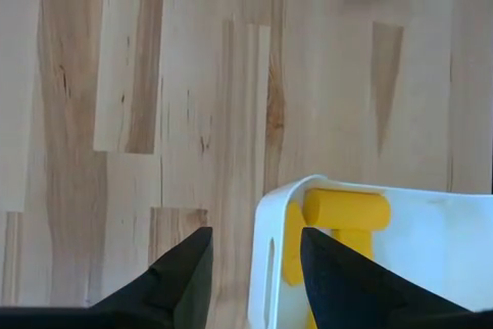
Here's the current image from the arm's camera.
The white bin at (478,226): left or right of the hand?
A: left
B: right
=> B
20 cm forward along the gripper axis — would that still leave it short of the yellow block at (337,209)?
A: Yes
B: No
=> B
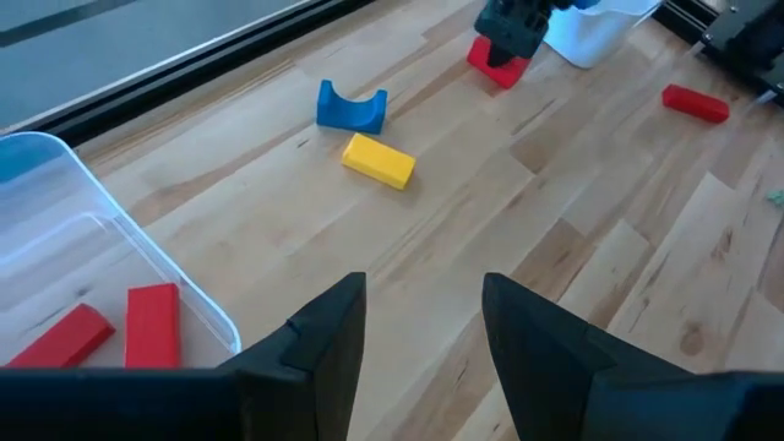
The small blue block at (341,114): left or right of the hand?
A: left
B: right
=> A
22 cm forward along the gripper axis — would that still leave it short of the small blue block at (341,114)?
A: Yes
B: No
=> A
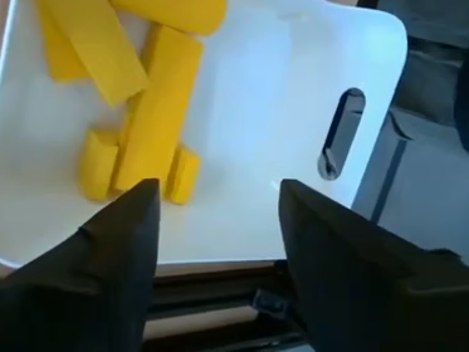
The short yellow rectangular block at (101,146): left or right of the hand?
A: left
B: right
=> A
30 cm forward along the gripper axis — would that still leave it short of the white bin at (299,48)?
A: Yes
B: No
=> B
